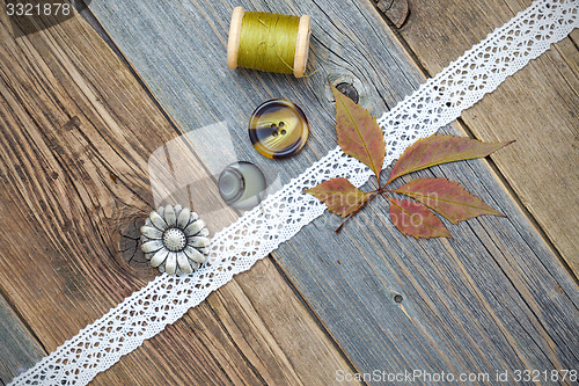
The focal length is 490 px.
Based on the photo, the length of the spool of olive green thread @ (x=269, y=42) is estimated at 3 centimeters.
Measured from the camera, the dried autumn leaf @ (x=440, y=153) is 22 centimeters away.
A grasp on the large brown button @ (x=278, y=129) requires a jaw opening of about 3 centimeters.
